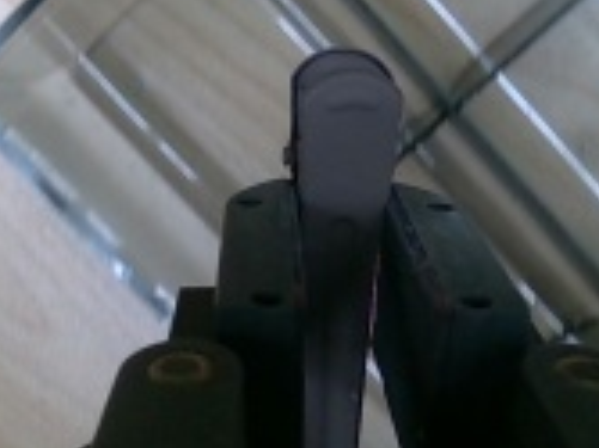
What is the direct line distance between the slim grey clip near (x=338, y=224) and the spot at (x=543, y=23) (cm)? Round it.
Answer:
9cm
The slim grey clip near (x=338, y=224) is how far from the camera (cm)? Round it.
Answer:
10cm
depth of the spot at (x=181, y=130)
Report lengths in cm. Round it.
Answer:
17cm
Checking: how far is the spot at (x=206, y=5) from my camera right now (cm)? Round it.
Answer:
17cm
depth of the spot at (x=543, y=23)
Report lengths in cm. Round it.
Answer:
16cm
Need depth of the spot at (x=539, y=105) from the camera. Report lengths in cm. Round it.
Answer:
17cm
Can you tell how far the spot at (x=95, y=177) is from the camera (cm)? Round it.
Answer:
17cm
